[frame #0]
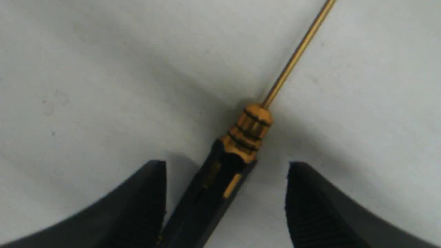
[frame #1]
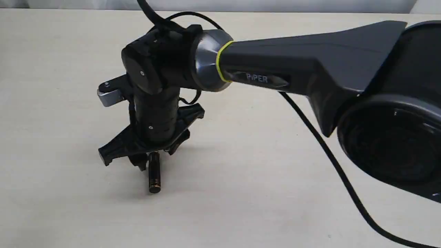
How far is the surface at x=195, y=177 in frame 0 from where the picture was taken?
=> 12.9cm.
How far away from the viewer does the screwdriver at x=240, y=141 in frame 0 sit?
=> 11.9cm.
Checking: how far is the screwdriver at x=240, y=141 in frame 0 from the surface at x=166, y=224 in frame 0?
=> 5.4cm.
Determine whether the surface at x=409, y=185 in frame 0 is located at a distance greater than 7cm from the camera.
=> Yes.
